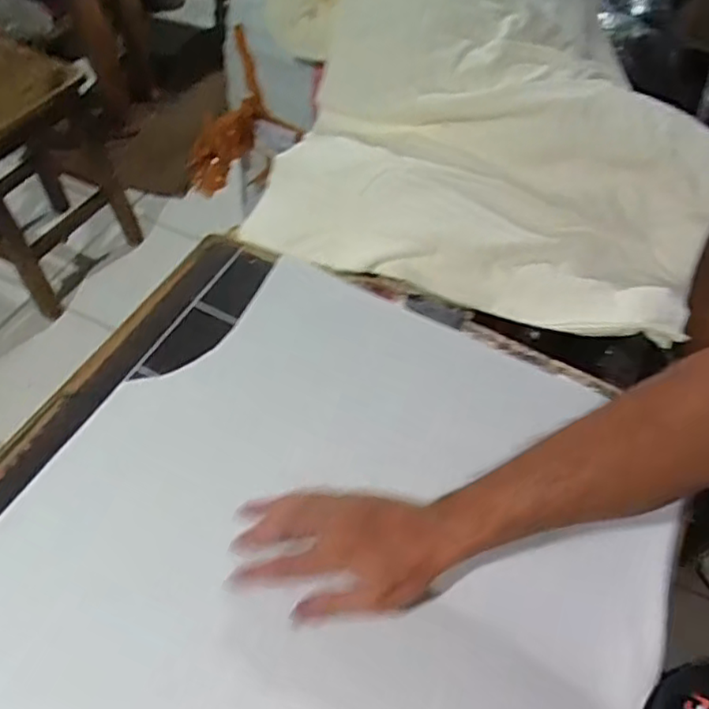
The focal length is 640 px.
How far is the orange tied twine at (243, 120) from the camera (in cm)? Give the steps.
Opposite edges: (245, 34), (192, 188)
Real span ≈ 32.2 cm
Span in the image = √((245 - 192)² + (188 - 34)²) = 163 px
Depth = focal length × real span / span in the image = 640 × 32.2 / 163 = 126.4 cm
